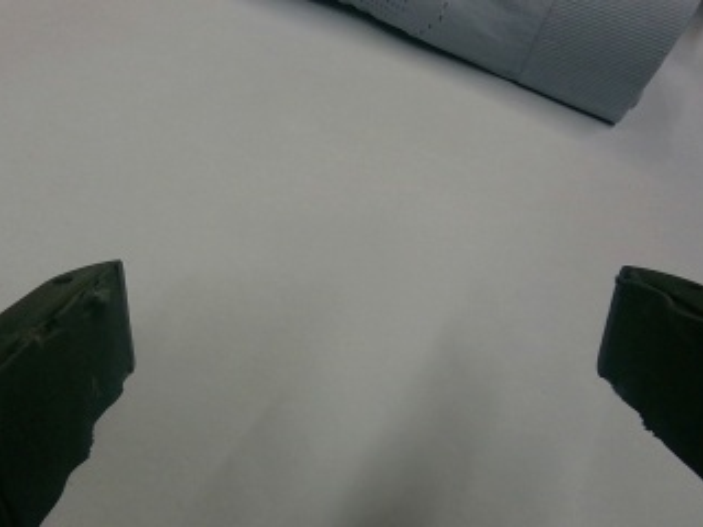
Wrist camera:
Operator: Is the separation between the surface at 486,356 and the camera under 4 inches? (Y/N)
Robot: N
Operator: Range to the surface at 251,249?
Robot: 6.6 inches
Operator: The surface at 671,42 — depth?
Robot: 8.6 inches
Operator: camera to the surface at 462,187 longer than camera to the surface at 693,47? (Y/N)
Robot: N
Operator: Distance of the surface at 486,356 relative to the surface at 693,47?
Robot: 11.3 inches
